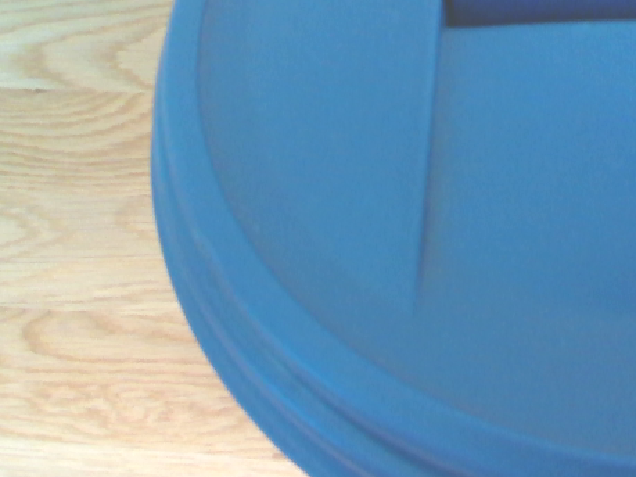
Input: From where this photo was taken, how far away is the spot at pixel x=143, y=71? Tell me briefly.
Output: 14.6 inches or so.
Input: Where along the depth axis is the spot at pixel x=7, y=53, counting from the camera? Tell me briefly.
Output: Somewhere near 15.1 inches.
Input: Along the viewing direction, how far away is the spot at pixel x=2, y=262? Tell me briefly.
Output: The depth is 13.6 inches.
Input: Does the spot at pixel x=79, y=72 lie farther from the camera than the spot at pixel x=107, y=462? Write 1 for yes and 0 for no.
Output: 1
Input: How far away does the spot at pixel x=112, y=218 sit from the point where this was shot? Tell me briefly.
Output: Depth: 13.6 inches.
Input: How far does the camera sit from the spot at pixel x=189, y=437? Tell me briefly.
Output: 12.1 inches or so.
